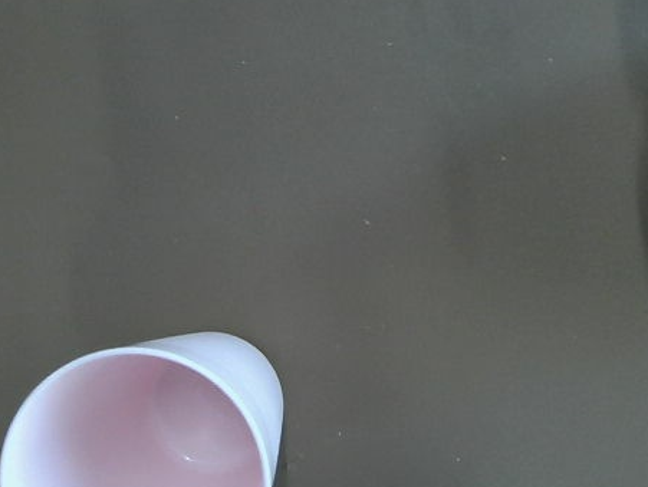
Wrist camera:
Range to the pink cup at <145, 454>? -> 26 centimetres
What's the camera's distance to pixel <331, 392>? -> 27 centimetres
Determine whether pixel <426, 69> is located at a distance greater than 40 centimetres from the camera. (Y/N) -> N
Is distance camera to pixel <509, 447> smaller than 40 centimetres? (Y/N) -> Y
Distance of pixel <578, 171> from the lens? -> 25 centimetres
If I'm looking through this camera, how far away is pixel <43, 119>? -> 28 centimetres
